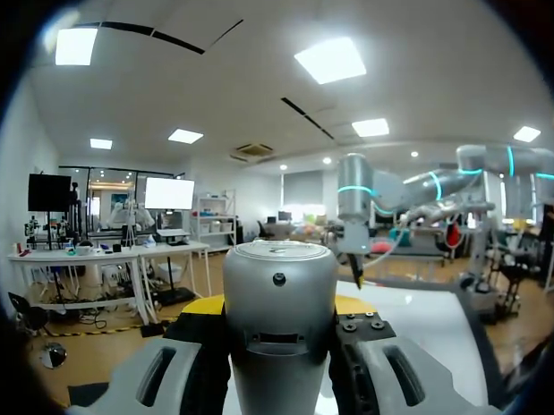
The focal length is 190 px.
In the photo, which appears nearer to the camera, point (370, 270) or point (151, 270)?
point (151, 270)

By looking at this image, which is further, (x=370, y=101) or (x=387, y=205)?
(x=370, y=101)

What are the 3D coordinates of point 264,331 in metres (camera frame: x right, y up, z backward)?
(-0.005, -0.050, -0.065)

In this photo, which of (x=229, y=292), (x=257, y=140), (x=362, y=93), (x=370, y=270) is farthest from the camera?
(x=257, y=140)

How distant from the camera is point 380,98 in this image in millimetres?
2030

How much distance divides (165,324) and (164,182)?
1528 millimetres

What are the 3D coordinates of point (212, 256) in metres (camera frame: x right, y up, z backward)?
(-1.594, -1.190, -4.384)

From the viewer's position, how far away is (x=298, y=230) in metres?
2.496

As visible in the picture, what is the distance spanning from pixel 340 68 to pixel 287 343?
2204 millimetres

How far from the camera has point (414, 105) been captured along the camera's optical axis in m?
1.947

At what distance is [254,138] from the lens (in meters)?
3.742

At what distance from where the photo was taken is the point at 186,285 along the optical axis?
2.421 meters

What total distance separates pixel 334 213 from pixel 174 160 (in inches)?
190.95

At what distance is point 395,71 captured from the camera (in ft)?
4.661

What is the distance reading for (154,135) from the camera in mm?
3040

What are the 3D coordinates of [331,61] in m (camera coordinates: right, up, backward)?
(0.528, 1.477, -1.425)

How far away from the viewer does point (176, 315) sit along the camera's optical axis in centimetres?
159.8

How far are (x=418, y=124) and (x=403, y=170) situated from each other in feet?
6.861

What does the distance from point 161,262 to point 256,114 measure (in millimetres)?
3405

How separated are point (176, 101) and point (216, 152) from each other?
2337 mm

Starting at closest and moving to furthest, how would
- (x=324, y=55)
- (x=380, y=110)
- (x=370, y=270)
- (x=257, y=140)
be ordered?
1. (x=324, y=55)
2. (x=380, y=110)
3. (x=370, y=270)
4. (x=257, y=140)

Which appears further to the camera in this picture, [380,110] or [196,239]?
[196,239]

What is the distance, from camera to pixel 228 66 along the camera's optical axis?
63.51 inches
